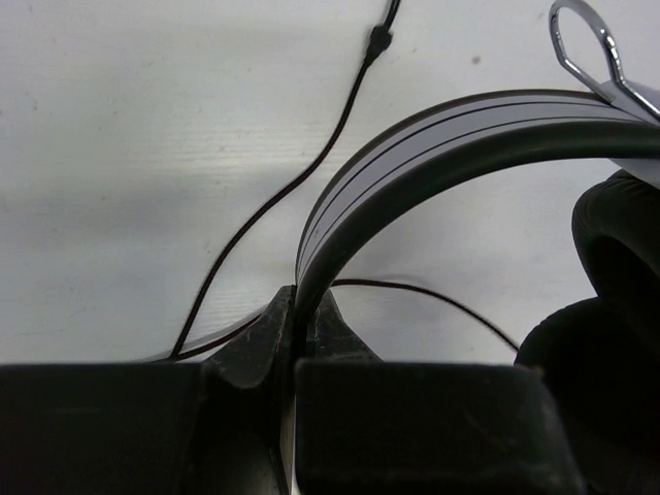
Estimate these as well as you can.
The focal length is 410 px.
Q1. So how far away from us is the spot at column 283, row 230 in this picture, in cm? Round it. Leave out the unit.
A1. 29

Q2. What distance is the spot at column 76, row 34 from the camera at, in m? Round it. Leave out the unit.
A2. 0.23

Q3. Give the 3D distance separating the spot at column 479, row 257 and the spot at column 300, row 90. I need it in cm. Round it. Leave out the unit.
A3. 20

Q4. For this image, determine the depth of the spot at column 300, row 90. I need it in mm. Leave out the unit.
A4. 276

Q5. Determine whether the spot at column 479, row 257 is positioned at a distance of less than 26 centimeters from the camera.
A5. No

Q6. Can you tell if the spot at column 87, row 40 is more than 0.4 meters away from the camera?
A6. No

